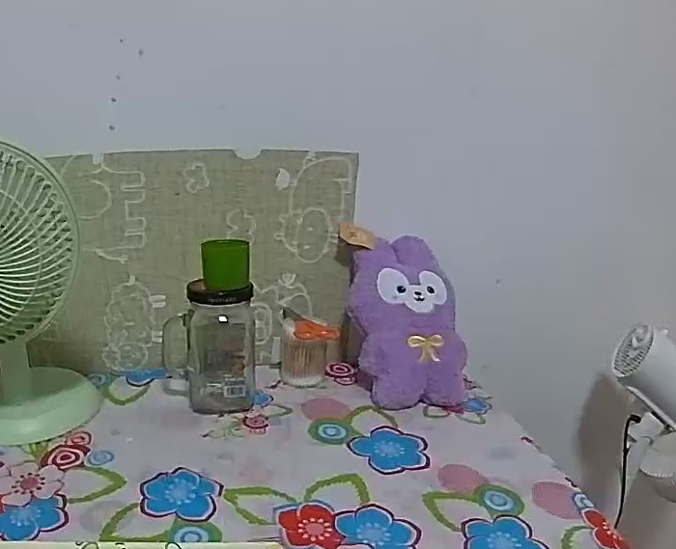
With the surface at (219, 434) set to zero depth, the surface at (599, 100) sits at 237 mm.
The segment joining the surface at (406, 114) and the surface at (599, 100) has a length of 324 mm.
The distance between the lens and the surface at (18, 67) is 616 mm.
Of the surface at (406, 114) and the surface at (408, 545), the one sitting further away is the surface at (406, 114).
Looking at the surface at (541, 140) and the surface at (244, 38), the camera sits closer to the surface at (244, 38).
